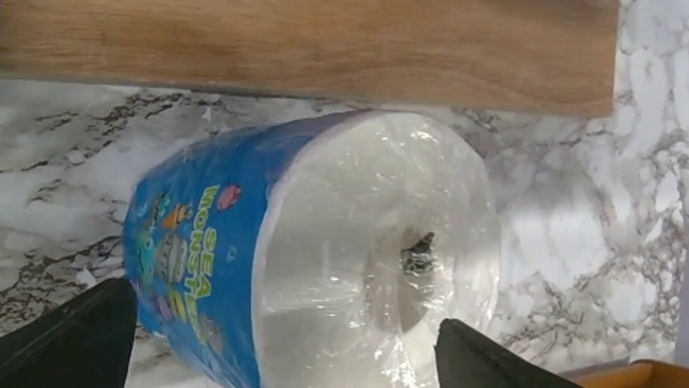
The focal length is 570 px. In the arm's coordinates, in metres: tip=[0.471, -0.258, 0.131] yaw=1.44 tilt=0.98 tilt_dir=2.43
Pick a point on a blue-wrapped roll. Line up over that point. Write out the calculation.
Blue-wrapped roll: pixel (313, 290)
Where the gripper would land: (252, 325)
Offset right in the picture ≈ 0.015 m
Offset up in the picture ≈ 0.009 m
Picture right, in the arm's axes = (cos(yaw), sin(yaw)) = (cos(1.44), sin(1.44)) = (0.130, 0.991)
Picture up, in the arm's axes = (-sin(yaw), cos(yaw)) = (-0.991, 0.130)
Move = offset right · picture right + offset up · picture up = 0.015 · (0.130, 0.991) + 0.009 · (-0.991, 0.130) = (-0.007, 0.016) m
Target = tip + move = (0.471, -0.258) + (-0.007, 0.016) = (0.464, -0.242) m
Distance to move = √((-0.007)² + 0.016²) = 0.017 m
Already lined up (within 0.02 m)? 0.017 < 0.02, so yes
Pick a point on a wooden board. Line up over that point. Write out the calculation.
Wooden board: pixel (271, 10)
Where the gripper would land: (252, 325)
Offset right in the picture ≈ 0.061 m
Offset up in the picture ≈ 0.117 m
Picture right, in the arm's axes = (cos(yaw), sin(yaw)) = (cos(1.44), sin(1.44)) = (0.130, 0.991)
Picture up, in the arm's axes = (-sin(yaw), cos(yaw)) = (-0.991, 0.130)
Move = offset right · picture right + offset up · picture up = 0.061 · (0.130, 0.991) + 0.117 · (-0.991, 0.130) = (-0.108, 0.076) m
Target = tip + move = (0.471, -0.258) + (-0.108, 0.076) = (0.363, -0.182) m
Distance to move = √((-0.108)² + 0.076²) = 0.132 m
Already lined up (within 0.02 m)? 0.132 ≥ 0.02, so no
